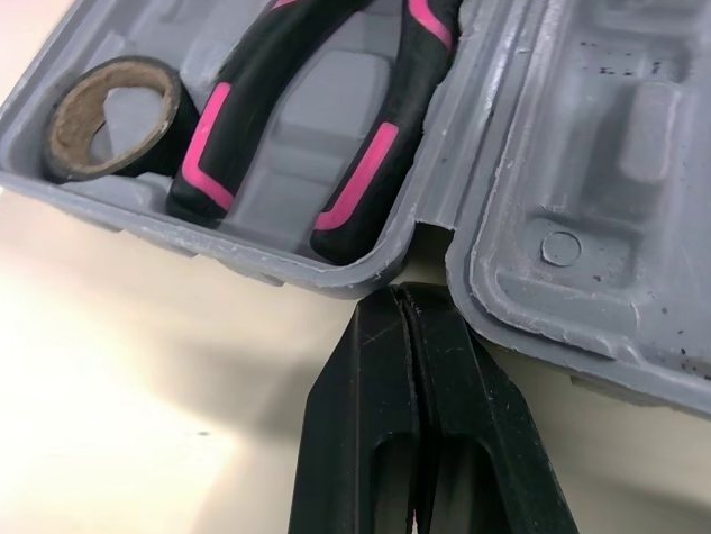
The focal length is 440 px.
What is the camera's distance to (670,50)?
9.7cm

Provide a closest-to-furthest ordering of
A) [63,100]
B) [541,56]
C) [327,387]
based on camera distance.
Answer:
1. [327,387]
2. [541,56]
3. [63,100]

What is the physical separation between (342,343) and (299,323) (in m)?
0.035

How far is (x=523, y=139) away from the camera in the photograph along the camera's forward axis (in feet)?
0.275

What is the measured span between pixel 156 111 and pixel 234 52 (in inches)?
0.96

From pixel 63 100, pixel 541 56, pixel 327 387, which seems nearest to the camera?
pixel 327 387

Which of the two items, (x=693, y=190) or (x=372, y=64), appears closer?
(x=693, y=190)

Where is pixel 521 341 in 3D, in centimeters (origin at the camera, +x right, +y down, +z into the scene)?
(2.7, 1.2, 7.2)

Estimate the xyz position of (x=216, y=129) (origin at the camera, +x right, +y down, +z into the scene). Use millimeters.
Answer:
(-32, -31, 100)

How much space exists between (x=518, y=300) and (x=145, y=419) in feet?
0.285

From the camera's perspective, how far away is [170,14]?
0.129 m

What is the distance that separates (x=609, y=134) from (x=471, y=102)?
29mm

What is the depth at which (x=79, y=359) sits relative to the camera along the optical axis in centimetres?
11.1

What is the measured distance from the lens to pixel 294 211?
0.332 feet

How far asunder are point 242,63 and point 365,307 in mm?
66

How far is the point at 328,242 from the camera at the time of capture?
8.9 cm

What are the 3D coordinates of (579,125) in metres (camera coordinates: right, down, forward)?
(0.047, -0.030, 0.092)

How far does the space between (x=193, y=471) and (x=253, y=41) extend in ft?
0.329

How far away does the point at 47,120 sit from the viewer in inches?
4.49

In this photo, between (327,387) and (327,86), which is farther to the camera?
(327,86)

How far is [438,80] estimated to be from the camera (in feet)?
0.313

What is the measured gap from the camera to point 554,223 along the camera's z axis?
85mm

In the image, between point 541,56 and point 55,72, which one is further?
point 55,72
